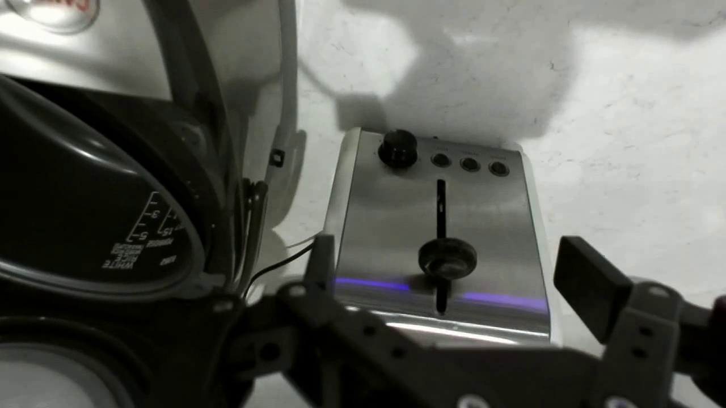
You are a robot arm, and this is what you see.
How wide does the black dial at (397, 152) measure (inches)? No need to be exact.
1
